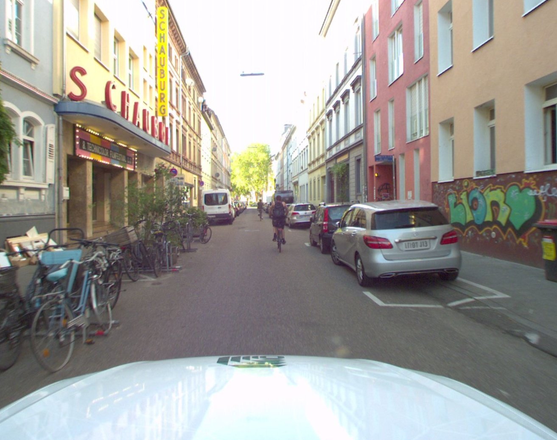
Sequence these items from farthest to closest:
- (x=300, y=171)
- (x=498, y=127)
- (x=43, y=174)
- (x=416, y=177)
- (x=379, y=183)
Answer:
(x=300, y=171) > (x=379, y=183) > (x=416, y=177) > (x=43, y=174) > (x=498, y=127)

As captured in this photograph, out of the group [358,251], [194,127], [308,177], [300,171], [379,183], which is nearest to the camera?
[358,251]

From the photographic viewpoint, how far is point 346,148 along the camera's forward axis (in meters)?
25.3

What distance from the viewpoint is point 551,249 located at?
294 inches

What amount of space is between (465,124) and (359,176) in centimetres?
1241

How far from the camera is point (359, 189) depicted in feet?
78.6

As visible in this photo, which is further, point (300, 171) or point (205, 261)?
point (300, 171)

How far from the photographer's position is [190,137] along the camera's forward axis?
38.5 meters

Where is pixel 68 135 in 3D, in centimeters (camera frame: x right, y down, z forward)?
(-673, -264, 1245)

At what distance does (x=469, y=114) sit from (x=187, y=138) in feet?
93.9

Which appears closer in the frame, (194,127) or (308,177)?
(194,127)

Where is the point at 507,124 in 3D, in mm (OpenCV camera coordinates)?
(5081, -2123, 9628)

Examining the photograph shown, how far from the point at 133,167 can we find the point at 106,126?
5.45 meters

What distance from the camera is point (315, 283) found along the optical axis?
25.9ft

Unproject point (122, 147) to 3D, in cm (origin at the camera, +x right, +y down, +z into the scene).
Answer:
(-703, -319, 1772)

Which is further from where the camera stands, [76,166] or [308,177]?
[308,177]

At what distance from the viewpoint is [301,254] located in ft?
40.3

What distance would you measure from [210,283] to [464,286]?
4.48 metres

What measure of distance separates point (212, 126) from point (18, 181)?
153 feet

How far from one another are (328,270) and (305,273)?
0.94 metres

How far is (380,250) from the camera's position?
739 centimetres

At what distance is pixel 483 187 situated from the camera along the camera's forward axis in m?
10.7

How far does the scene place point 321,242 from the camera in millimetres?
12908
